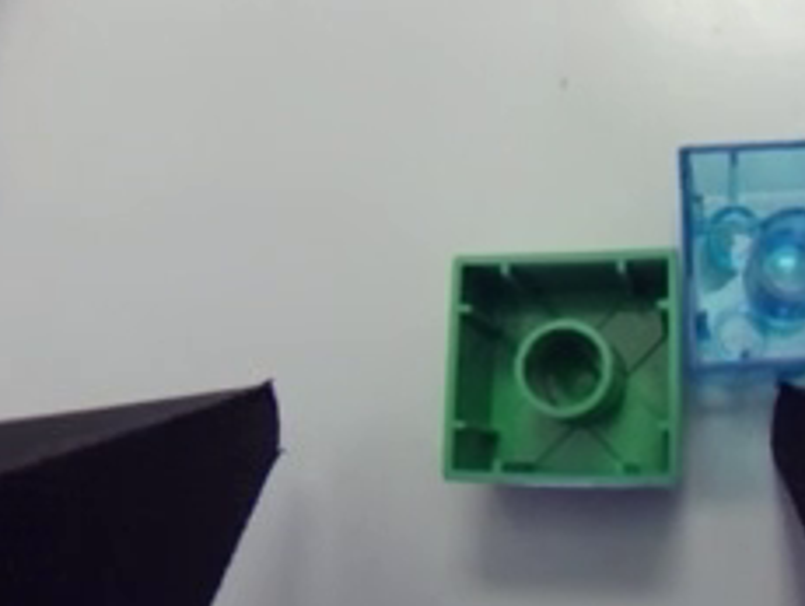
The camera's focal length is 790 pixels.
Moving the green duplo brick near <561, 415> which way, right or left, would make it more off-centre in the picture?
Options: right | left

right

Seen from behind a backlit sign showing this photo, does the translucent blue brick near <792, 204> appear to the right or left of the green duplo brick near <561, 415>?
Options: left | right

left

